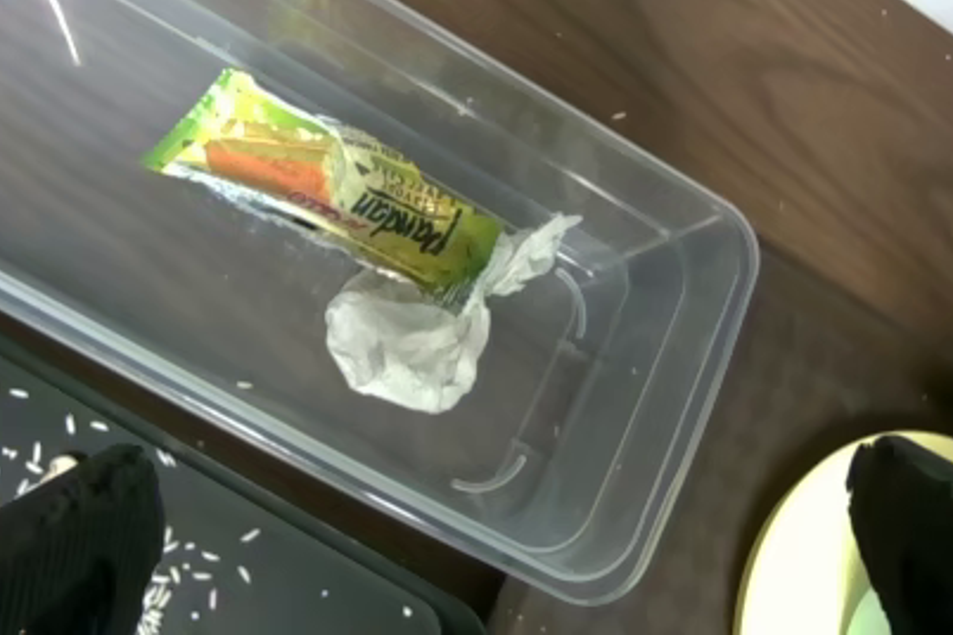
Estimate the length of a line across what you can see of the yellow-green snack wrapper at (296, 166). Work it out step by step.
True size ≈ 13.2 cm
Edges: (188, 116), (489, 257)
Size in pixels = √((489 − 188)² + (257 − 116)²) = 332 px
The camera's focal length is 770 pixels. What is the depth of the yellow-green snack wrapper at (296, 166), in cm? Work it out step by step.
Distance from the camera = focal length × true size ÷ size in pixels = 770 × 13.2 ÷ 332 = 30.6 cm
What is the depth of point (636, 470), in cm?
23.7
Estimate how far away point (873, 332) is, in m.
0.380
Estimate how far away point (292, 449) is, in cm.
27.1
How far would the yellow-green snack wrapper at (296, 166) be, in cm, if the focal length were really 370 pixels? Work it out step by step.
Distance from the camera = focal length × true size ÷ size in pixels = 370 × 13.2 ÷ 332 = 14.7 cm
